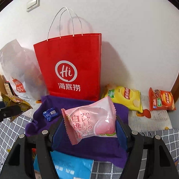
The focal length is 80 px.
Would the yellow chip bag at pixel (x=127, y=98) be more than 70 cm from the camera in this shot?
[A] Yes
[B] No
B
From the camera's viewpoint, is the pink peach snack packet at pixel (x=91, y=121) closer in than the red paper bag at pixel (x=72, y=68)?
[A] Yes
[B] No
A
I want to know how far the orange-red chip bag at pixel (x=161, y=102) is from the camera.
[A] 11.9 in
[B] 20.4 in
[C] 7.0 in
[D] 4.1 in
A
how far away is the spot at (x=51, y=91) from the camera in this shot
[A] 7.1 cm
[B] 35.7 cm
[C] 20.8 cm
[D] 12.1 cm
B
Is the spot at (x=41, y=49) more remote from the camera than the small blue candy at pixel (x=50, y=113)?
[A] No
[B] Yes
A
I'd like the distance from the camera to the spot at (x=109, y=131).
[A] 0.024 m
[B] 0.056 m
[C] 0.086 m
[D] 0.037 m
C
